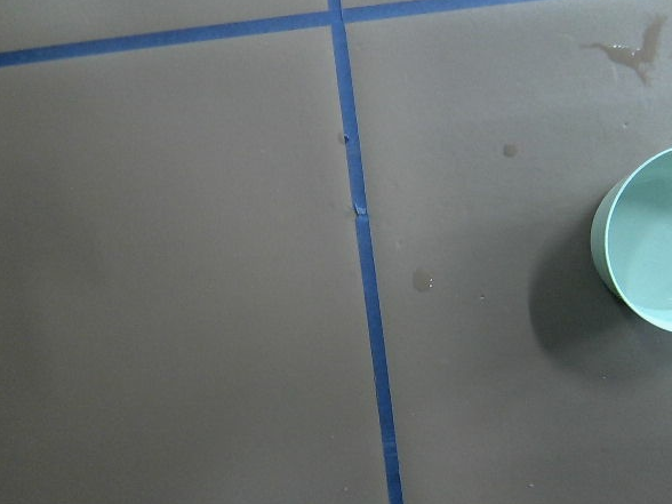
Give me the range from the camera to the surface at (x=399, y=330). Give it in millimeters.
366 mm.
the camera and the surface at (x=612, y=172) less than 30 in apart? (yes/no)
Yes.
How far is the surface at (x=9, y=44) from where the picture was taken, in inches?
14.2 in.
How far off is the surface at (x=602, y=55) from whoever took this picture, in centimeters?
36.1 cm.
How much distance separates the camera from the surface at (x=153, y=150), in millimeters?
363 mm.
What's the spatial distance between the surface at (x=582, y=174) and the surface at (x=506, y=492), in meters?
0.228 m.
